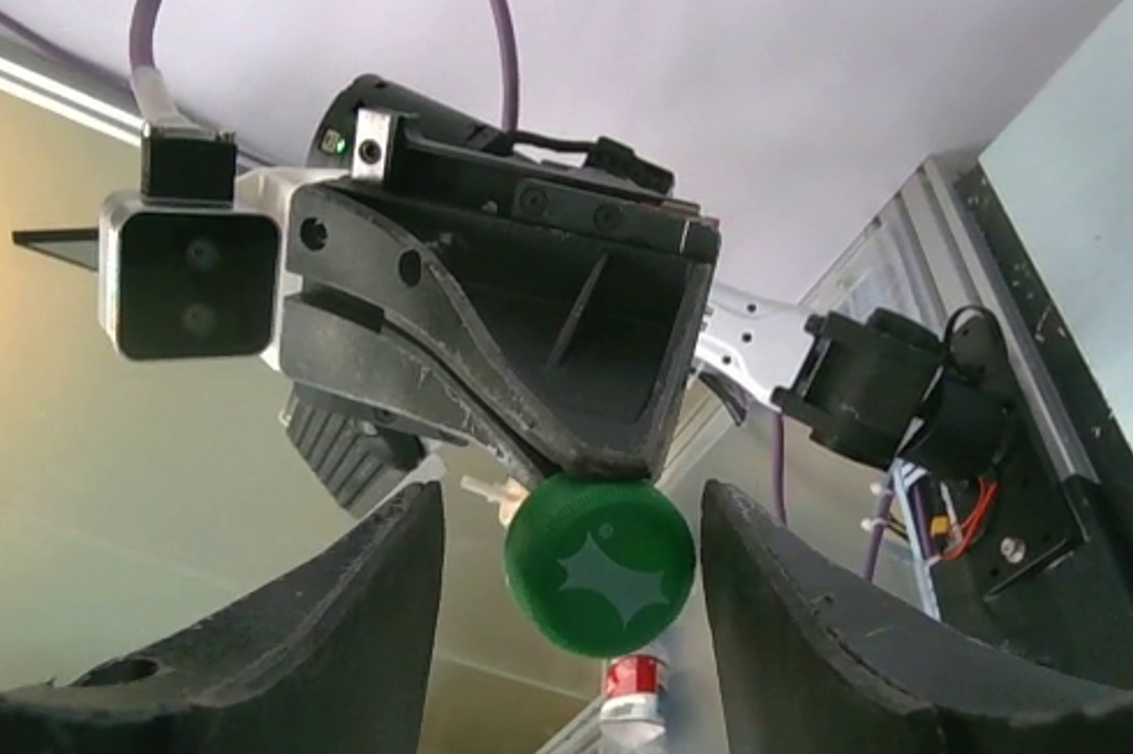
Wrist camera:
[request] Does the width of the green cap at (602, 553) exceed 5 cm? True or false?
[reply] false
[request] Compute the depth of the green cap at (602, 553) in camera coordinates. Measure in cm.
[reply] 14.3 cm
